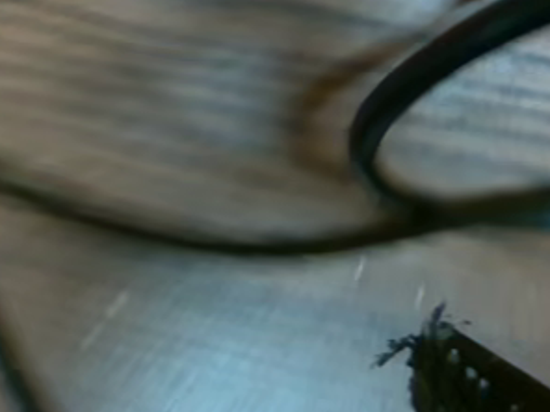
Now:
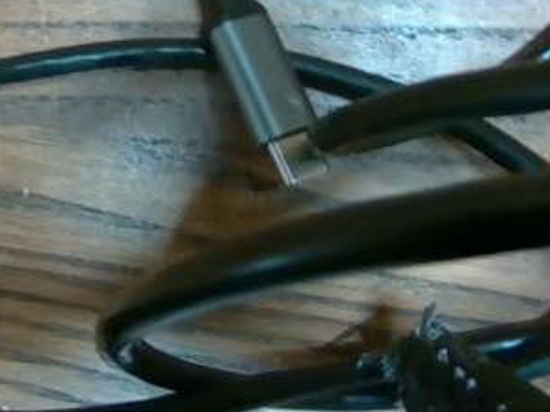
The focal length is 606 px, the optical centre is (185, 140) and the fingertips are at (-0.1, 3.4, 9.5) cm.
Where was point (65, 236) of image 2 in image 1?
[295, 33]
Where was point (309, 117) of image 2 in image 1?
out of view
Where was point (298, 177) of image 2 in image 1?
out of view
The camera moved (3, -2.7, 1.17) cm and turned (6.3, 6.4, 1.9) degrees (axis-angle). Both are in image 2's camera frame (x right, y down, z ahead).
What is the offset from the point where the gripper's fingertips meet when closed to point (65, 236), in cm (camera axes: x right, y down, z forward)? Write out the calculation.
Same point in image 1: (295, 33)
Lens distortion: small
Without the rotation = (295, 33) rotated by (-6.3, -6.4, -1.9) degrees = (223, 99)
Disparity in x = 223 - 65 = 158 px
Pixels from centre = 223 - 185 = 38 px
Depth = (focal length * move right - pixels from centre * move ahead) / disparity = (606 * 3 - 38 * 1.17) / 158 = (1818 - 44.46) / 158 = 1773.54 / 158 = 11.2 cm
Right of the camera = (x - centre x) * depth / focal length = (65 - 185) * 11.2 / 606 = -2.2 cm
Down from the camera = (y - centre y) * depth / focal length = (236 - 140) * 11.2 / 606 = 1.8 cm
Offset = (right, down, depth) - fingertips = (-2.2, 1.8, 11.2) - (-0.1, 3.4, 9.5) = (-2.1, -1.6, 1.7) cm
Is that point where the fingertips would close? no
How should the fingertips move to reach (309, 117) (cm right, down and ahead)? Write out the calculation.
Same point in image 1: out of view, so can't triangulate
Depth ≈ 9.9 cm
Right of the camera = (x - centre x) * depth / focal length = (309 - 185) * 9.9 / 606 = 2.0 cm
Down from the camera = (y - centre y) * depth / focal length = (117 - 140) * 9.9 / 606 = -0.4 cm
Offset = (right, down, depth) - fingertips = (2.0, -0.4, 9.9) - (-0.1, 3.4, 9.5) = (2.1, -3.8, 0.4) cm
Is that point where the fingertips would close? no
